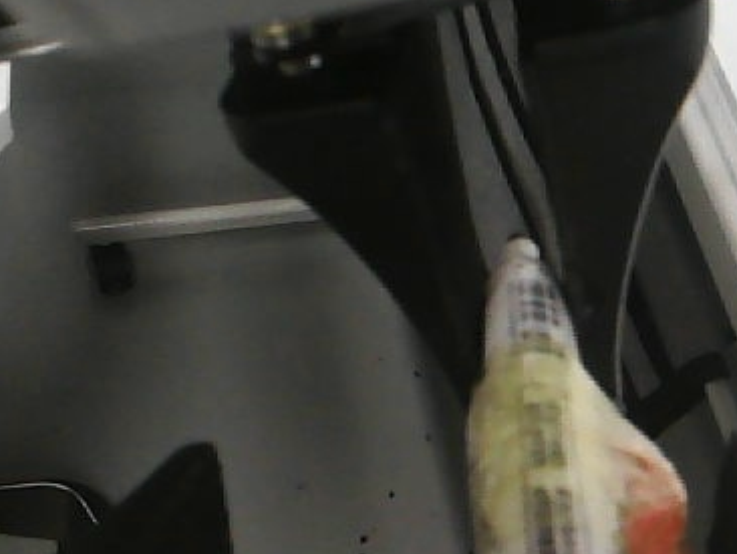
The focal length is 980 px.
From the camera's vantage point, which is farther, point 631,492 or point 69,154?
point 69,154

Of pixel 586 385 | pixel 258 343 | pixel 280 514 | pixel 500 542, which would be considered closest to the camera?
pixel 500 542

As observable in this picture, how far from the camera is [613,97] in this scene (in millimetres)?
117

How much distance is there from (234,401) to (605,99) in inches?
42.06

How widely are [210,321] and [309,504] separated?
24.9 cm

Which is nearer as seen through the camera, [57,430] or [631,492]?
[631,492]

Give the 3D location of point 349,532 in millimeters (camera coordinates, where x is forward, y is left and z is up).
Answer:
(1093, 19, -277)

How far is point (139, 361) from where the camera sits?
117.0 cm

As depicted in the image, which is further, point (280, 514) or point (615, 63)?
point (280, 514)

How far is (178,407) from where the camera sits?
1150 mm

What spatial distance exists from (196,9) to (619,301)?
109 mm

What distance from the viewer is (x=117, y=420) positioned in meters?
1.137

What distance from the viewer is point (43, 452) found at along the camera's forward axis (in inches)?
43.61

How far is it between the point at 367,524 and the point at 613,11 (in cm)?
103.5

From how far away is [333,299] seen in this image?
121.1 centimetres

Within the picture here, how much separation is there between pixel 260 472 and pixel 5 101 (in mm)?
775

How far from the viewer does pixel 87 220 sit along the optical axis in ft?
3.961

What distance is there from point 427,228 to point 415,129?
0.052ft

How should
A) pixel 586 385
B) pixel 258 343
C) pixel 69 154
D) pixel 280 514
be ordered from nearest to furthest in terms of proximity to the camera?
pixel 586 385
pixel 280 514
pixel 258 343
pixel 69 154

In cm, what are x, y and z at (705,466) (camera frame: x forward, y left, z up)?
(45.1, -15.7, -8.9)

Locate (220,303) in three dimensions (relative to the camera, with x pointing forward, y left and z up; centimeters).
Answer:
(120.7, 17.4, -3.1)

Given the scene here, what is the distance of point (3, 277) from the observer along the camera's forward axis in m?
1.193

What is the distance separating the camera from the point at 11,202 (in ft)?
4.062
